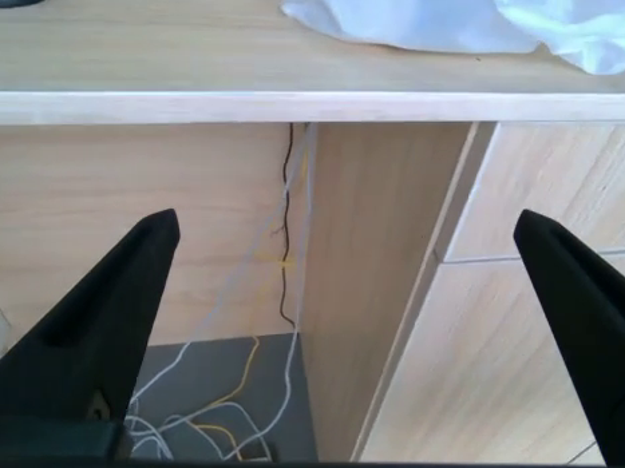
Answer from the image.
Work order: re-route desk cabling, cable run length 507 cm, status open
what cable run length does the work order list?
The work order lists a cable run length of 507 cm.
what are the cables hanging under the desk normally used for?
They normally carry power or data to devices.
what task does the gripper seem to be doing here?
Unclear, open gripper near a desk edge
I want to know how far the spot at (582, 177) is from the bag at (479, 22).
around 0.134 m
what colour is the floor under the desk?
The floor is grey.
